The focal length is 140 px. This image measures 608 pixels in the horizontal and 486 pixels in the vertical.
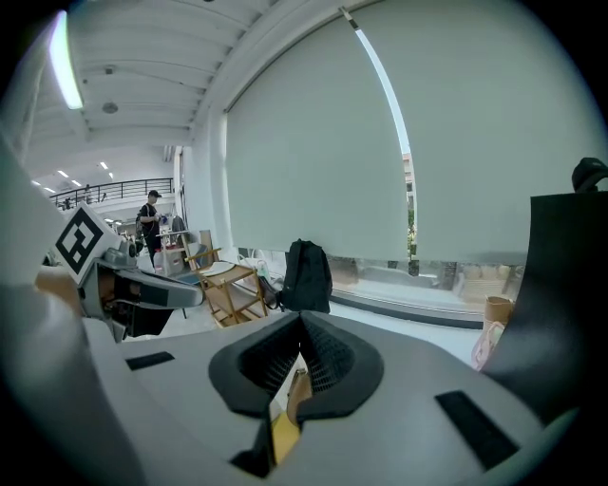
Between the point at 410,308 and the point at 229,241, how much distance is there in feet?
6.130

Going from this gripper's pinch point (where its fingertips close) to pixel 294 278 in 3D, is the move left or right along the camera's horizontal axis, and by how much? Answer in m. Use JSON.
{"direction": "left", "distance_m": 0.058}

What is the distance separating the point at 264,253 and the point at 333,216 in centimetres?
85.4

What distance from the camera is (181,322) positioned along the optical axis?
139.2 centimetres

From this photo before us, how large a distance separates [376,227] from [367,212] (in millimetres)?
93

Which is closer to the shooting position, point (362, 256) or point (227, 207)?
point (362, 256)

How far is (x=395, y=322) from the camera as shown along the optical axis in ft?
2.275

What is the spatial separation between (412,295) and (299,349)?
1.122 meters

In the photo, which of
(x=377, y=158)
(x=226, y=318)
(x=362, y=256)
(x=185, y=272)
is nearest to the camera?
(x=377, y=158)

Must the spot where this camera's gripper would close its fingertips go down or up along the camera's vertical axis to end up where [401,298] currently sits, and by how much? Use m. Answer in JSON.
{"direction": "down", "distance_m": 0.348}

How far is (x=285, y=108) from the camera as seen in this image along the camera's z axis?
2.782 ft

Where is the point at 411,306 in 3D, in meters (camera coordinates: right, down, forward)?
(0.671, 0.412, 0.724)

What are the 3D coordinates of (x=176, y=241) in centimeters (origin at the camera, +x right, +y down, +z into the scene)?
(-252.1, 3.0, 228.3)

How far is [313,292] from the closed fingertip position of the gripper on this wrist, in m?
0.779

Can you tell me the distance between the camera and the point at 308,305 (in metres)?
0.832

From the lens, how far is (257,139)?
3.559ft

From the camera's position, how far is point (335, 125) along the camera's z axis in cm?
68.2

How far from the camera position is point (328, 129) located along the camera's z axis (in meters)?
0.714

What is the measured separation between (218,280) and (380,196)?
1.085 m

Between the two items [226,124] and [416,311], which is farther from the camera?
[226,124]

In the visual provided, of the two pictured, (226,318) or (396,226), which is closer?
(396,226)

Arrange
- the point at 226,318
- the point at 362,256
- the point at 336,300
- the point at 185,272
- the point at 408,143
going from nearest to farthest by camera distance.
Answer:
the point at 408,143 → the point at 362,256 → the point at 336,300 → the point at 226,318 → the point at 185,272

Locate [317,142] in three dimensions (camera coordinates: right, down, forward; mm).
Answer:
(84, -593, 775)

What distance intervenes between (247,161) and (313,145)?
758mm

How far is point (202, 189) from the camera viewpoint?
1.659 m

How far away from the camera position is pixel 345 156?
699 millimetres

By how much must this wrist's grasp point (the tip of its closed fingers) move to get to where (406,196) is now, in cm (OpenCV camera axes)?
(48.1, -25.4, 46.4)
